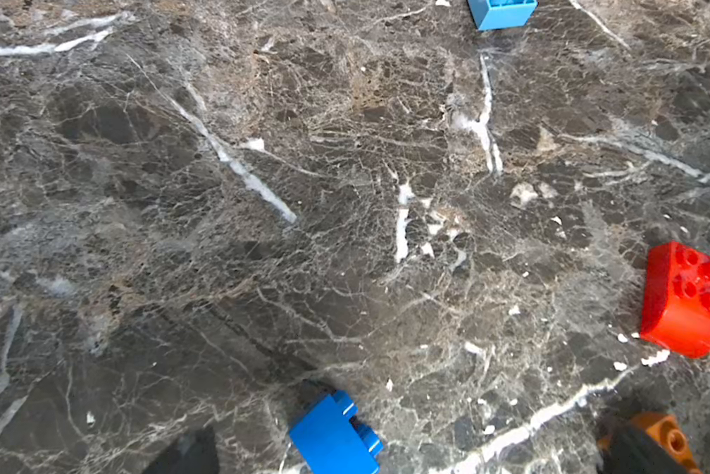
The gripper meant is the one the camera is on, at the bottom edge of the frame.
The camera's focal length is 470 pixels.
* **in-plane offset from the gripper's centerline to the dark blue brick at pixel 335,449:** Left by 2.5 centimeters / down by 7.3 centimeters
